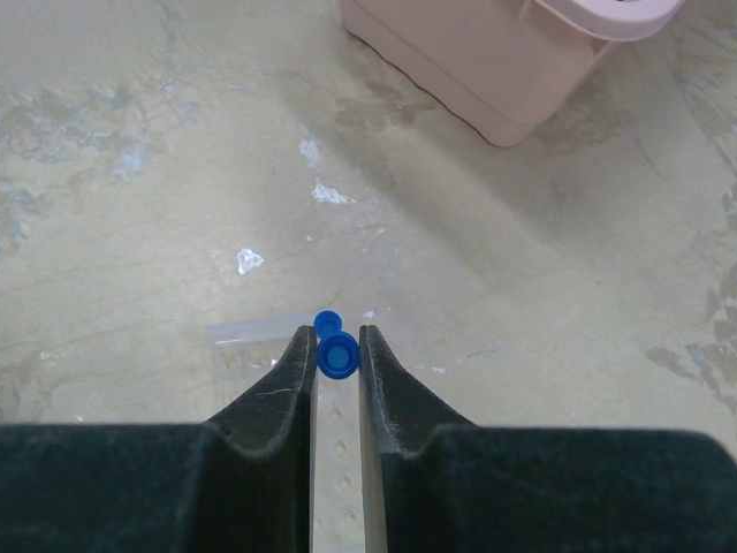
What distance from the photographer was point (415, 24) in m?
0.319

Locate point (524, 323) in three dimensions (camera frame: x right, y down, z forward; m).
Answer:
(0.100, 0.030, 0.326)

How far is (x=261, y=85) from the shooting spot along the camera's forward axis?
363 millimetres

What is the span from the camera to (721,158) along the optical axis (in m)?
0.385

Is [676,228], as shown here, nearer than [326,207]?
No

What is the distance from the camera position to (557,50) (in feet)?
0.841

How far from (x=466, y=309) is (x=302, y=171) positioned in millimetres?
145

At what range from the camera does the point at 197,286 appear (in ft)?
1.018

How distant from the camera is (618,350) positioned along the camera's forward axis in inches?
12.89

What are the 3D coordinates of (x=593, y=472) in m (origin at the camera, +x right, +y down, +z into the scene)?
(0.015, 0.013, 0.034)

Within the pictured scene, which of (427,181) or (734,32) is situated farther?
(734,32)

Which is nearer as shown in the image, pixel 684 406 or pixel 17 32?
pixel 684 406

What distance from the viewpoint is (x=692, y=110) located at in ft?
1.304

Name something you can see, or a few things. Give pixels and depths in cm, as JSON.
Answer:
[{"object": "blue-capped tube", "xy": [339, 355], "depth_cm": 15.5}]

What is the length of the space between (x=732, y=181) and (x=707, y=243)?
0.060 m

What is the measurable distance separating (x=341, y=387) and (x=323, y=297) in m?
0.057

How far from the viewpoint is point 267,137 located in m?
0.349

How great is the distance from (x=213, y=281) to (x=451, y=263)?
15.5cm
